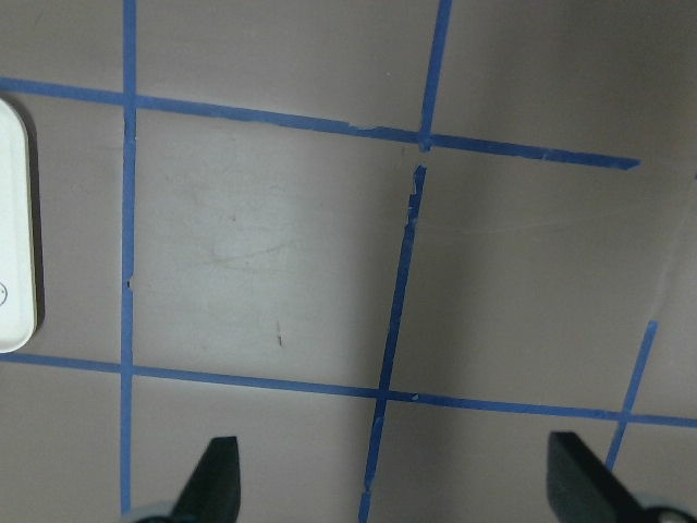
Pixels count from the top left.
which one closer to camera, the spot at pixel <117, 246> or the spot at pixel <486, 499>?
the spot at pixel <117, 246>
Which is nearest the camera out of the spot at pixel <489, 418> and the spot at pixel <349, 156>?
the spot at pixel <349, 156>
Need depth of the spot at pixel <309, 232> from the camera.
438mm
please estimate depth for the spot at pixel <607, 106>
413mm
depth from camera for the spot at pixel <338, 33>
392mm
